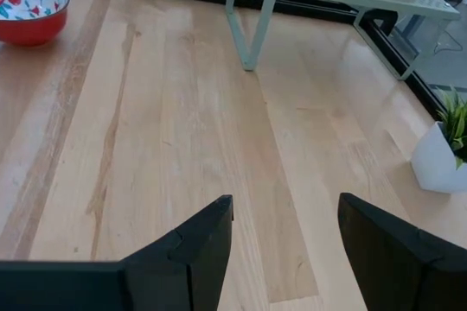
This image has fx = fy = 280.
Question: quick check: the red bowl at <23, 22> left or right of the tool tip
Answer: left

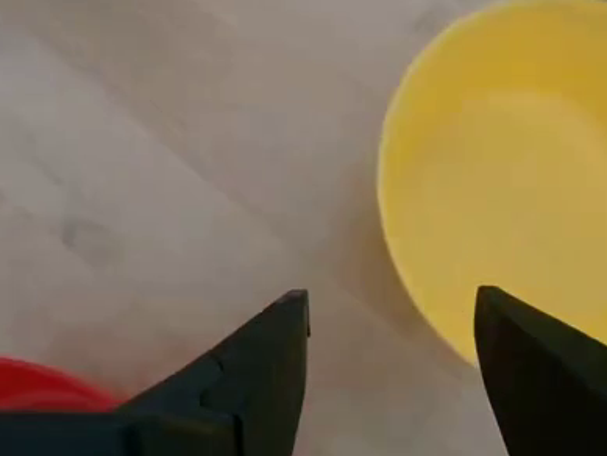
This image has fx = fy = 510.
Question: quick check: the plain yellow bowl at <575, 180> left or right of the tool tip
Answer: right

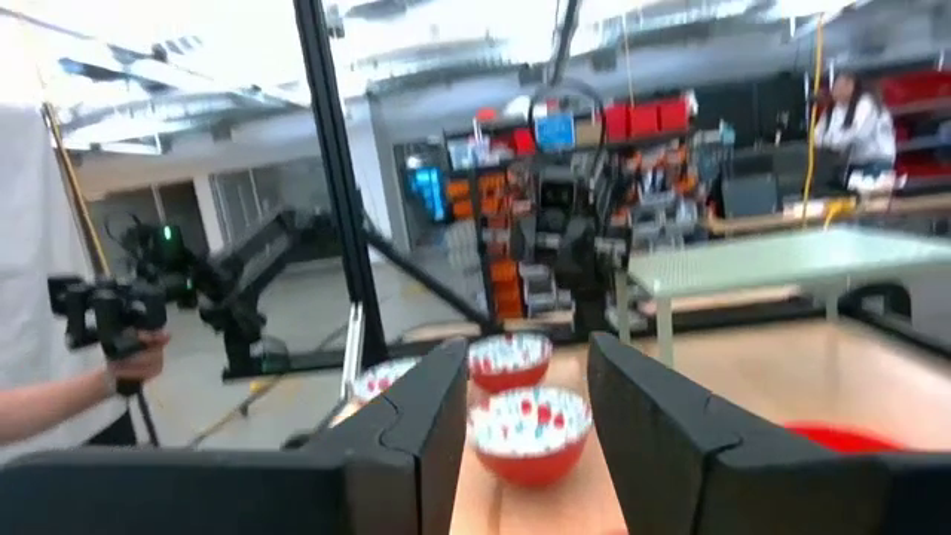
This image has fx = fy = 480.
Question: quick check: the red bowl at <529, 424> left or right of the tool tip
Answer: right

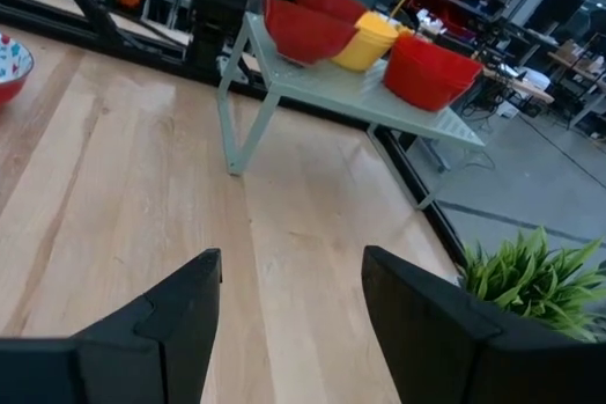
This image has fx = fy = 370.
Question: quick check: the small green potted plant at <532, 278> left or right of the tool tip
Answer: right

